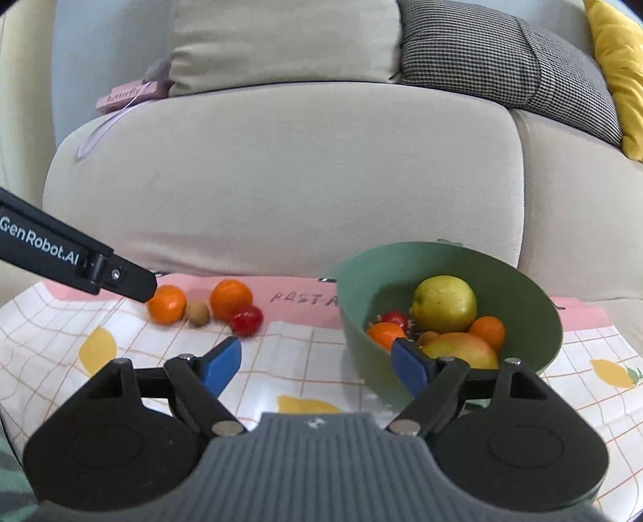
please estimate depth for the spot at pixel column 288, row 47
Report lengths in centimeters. About 38.8 cm.
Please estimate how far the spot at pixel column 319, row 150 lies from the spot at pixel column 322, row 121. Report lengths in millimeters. Close to 45 mm.
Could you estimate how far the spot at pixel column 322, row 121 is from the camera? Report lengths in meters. About 0.388 m.
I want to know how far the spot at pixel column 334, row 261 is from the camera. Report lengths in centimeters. I'd say 41.4 cm.
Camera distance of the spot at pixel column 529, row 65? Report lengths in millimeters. Maybe 321 mm.
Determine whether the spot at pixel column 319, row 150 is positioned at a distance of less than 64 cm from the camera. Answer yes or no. Yes.
